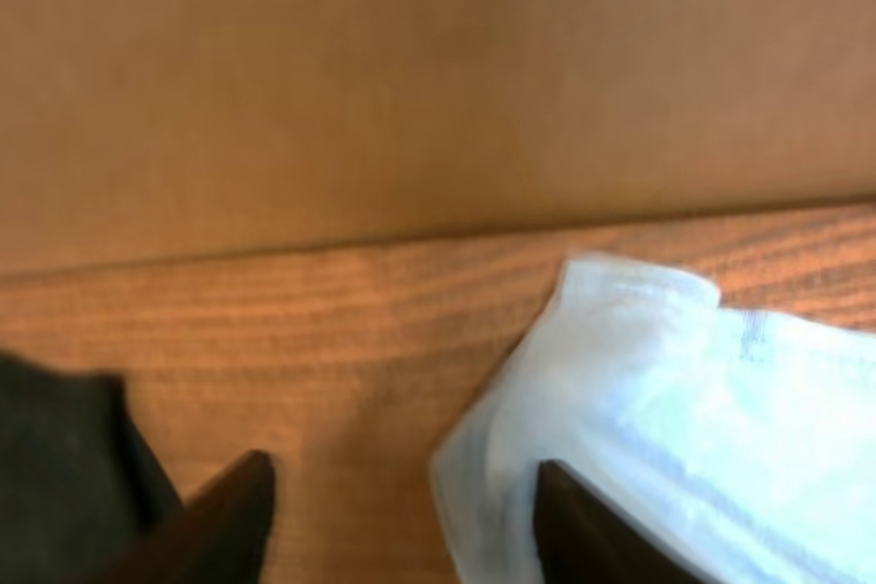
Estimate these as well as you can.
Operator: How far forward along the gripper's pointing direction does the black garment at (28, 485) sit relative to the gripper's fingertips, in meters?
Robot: 0.076 m
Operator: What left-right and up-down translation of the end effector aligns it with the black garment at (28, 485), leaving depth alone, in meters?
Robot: left 0.145 m; down 0.082 m
